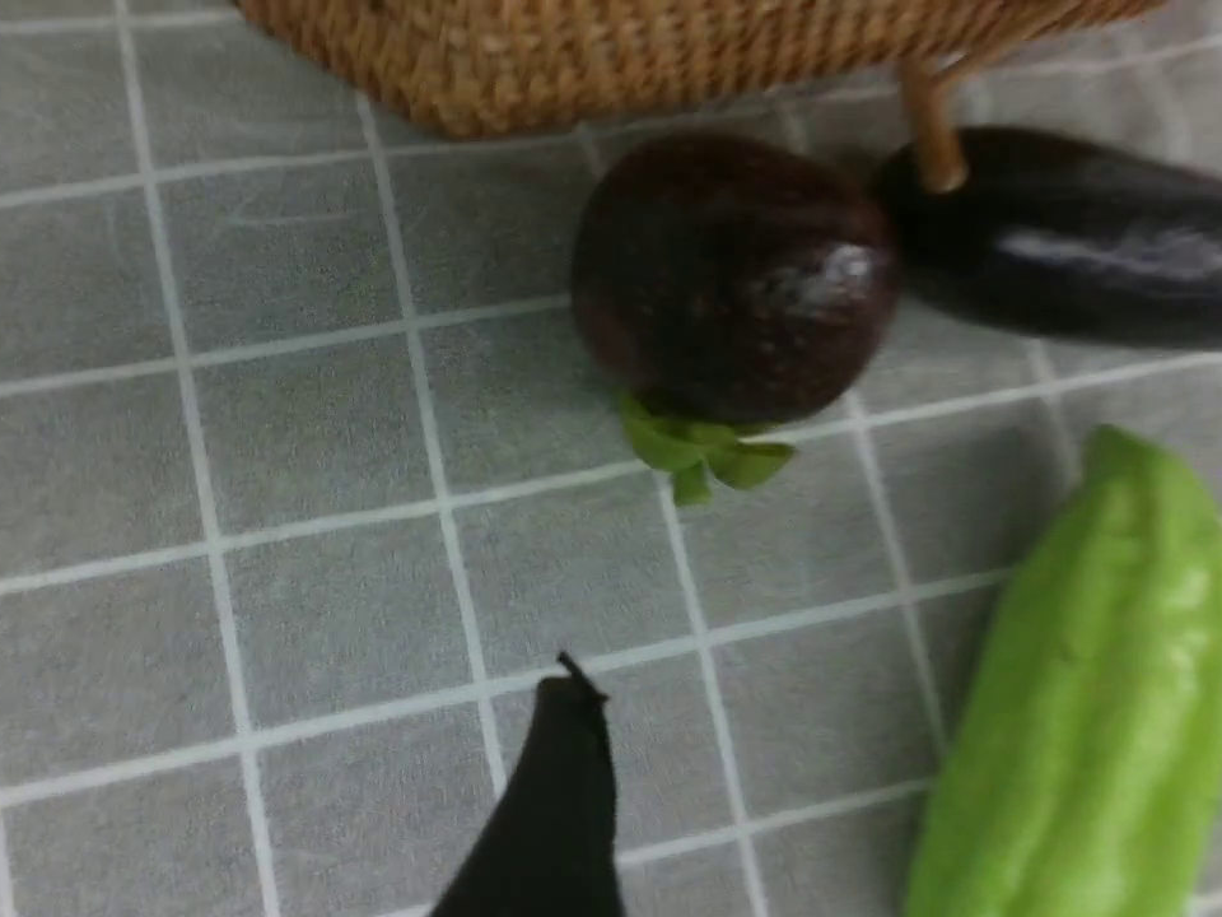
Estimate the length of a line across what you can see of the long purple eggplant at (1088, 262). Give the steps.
Actual size ≈ 3.9 cm
Opposite edges: (1078, 339), (1103, 147)
Size in pixels = √((1103 - 1078)² + (339 - 147)²) = 194 px
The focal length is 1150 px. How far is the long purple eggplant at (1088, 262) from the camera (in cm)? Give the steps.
Distance = focal length × actual size / size in pixels = 1150 × 3.9 / 194 = 23.1 cm
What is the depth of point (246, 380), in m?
0.236
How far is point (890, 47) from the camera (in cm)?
24.5
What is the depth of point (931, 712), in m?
0.245
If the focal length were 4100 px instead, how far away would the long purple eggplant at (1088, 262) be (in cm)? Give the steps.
Distance = focal length × actual size / size in pixels = 4100 × 3.9 / 194 = 82.4 cm
